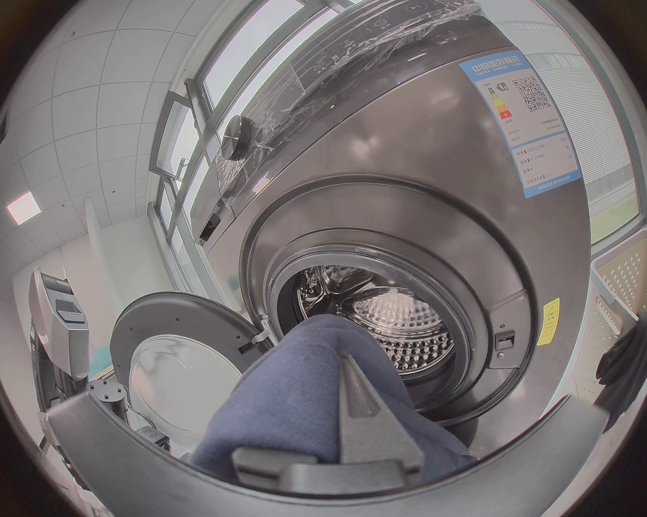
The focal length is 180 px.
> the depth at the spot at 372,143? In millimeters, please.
about 123 mm
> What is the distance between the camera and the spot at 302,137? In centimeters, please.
about 14.8 cm
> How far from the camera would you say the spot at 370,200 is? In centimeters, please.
about 14.9 cm
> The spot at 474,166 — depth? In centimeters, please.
about 9.2 cm
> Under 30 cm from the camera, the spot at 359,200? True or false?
true
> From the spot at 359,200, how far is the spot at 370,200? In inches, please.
about 0.4 in
